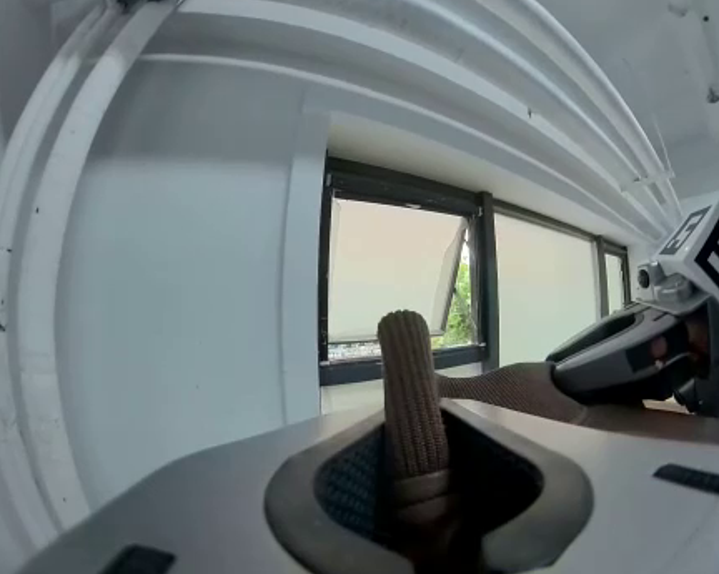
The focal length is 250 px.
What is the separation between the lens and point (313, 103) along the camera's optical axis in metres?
0.737

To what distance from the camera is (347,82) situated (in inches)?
30.58

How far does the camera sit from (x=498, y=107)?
2.805ft

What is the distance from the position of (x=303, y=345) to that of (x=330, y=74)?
91.8 centimetres

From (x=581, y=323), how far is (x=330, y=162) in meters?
2.261

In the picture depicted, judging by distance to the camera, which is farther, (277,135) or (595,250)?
(595,250)

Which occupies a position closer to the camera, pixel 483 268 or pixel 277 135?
pixel 277 135

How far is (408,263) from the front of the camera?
1323 mm

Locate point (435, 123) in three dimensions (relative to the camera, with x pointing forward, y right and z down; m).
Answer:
(0.874, 0.278, -0.666)

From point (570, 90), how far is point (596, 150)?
1.682 ft

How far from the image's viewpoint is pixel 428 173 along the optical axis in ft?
3.643

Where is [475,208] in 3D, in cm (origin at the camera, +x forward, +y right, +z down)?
(123.0, 61.6, -43.4)

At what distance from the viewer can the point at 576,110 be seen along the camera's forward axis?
2.313 ft

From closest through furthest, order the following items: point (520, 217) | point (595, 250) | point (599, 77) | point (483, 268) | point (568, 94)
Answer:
point (599, 77) → point (568, 94) → point (483, 268) → point (520, 217) → point (595, 250)

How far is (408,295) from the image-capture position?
1356 mm

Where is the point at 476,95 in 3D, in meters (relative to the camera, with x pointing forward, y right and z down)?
(0.822, 0.453, -0.820)

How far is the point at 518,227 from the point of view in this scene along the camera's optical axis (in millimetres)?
1401

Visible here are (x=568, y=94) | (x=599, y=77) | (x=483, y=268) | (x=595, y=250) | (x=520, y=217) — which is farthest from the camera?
(x=595, y=250)

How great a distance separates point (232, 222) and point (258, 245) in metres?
0.097

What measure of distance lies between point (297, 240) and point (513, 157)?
3.601 ft

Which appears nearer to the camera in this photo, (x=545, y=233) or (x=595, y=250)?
(x=545, y=233)

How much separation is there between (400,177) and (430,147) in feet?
0.795

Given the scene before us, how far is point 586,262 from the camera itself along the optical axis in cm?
167.8
